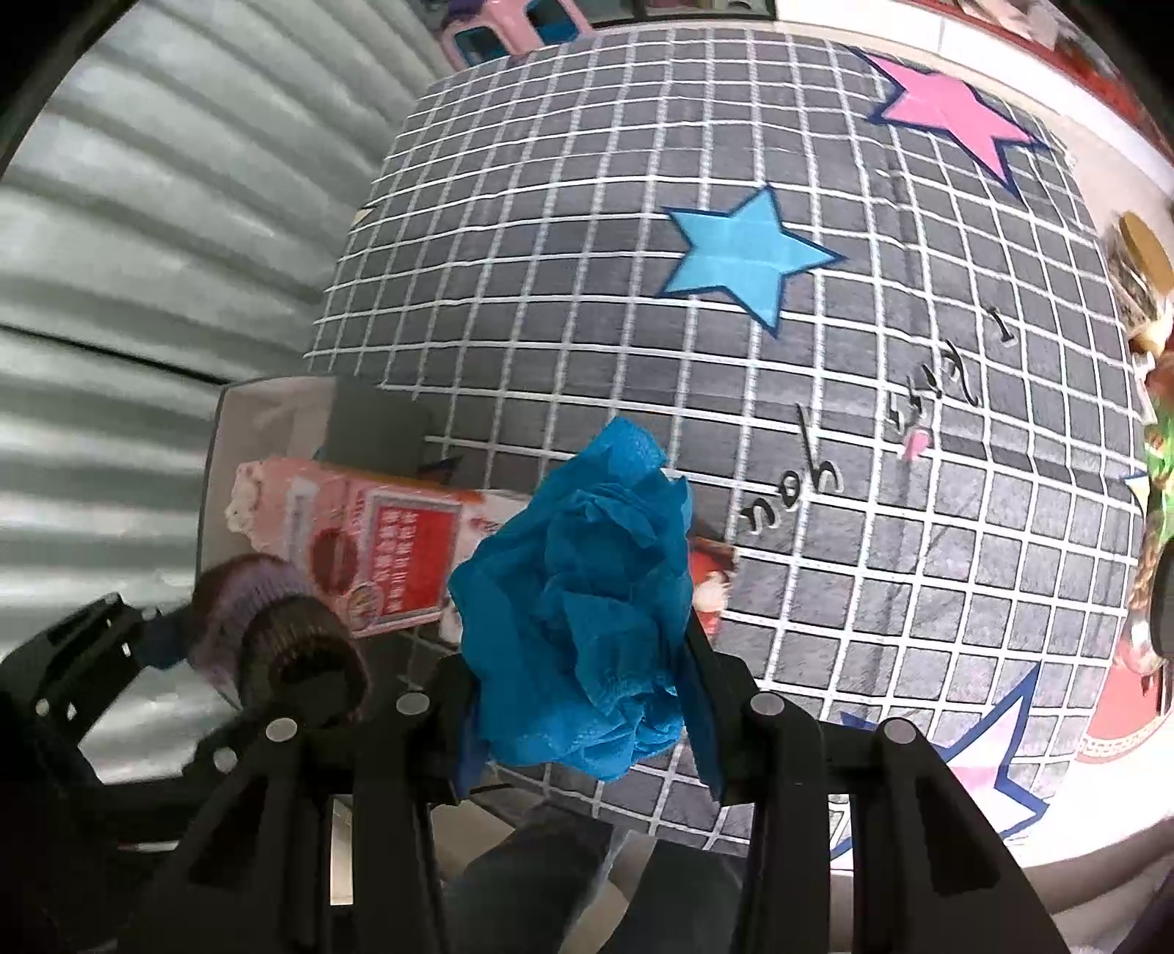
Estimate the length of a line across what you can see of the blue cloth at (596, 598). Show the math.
Real span: about 5.4 cm
Opposite edges: (454, 600), (691, 598)
Span in pixels = sqrt((691 - 454)^2 + (600 - 598)^2) = 237 px
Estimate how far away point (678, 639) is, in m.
0.098
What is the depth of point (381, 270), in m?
0.384
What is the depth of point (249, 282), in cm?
65.6
